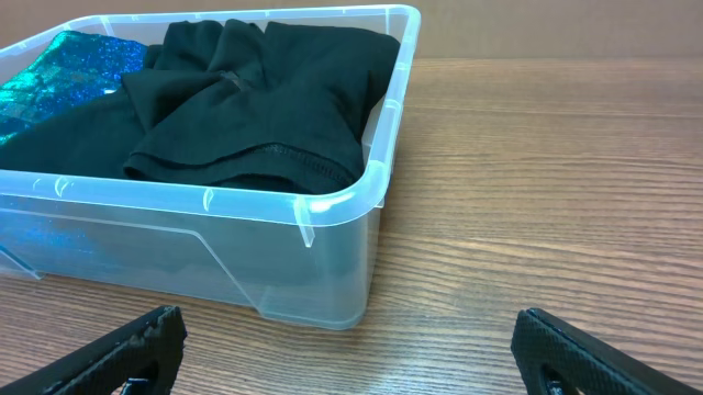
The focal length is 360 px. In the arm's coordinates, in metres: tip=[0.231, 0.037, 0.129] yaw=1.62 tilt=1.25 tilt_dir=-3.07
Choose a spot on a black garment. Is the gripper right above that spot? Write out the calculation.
Black garment: at (236, 100)
Spot straight below the gripper: below the image
Gap right in the image ≈ -0.065 m
Gap up in the image ≈ 0.139 m
Image right, in the arm's axes = (cos(yaw), sin(yaw)) = (cos(1.62), sin(1.62)) = (-0.049, 0.999)
Image up, in the arm's axes = (-sin(yaw), cos(yaw)) = (-0.999, -0.049)
Move = gap right * image right + gap up * image up = -0.065 * (-0.049, 0.999) + 0.139 * (-0.999, -0.049) = (-0.136, -0.072) m
Goal = tip + move = (0.231, 0.037) + (-0.136, -0.072) = (0.095, -0.035) m
Distance to move = sqrt((-0.136)^2 + (-0.072)^2) = 0.154 m
Lined up (within 0.02 m)? 0.154 >= 0.02, so no
